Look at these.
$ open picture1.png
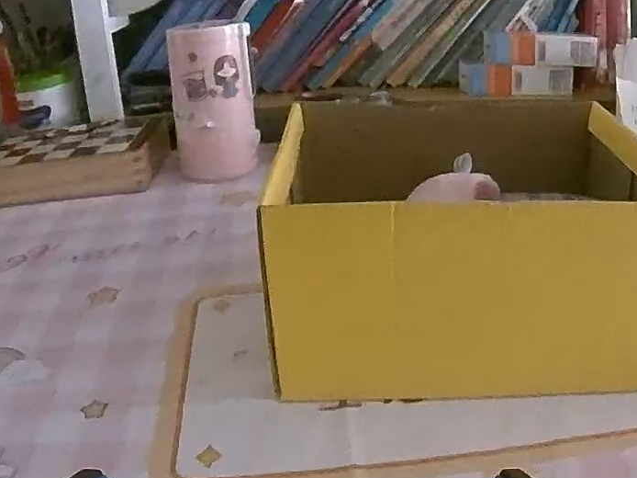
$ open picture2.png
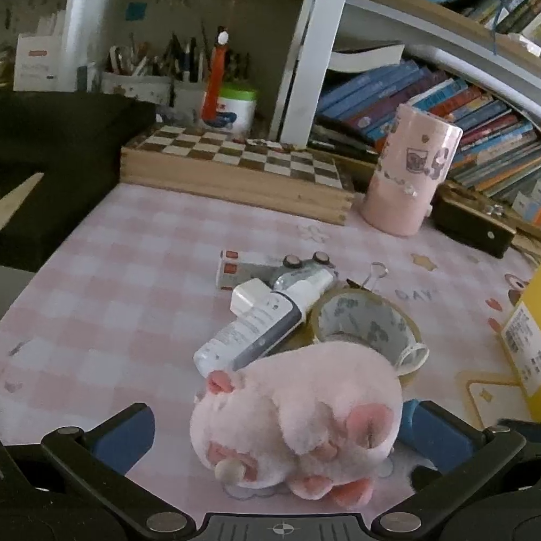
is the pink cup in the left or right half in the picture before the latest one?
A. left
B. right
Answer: A
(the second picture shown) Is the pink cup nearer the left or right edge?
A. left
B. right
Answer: B
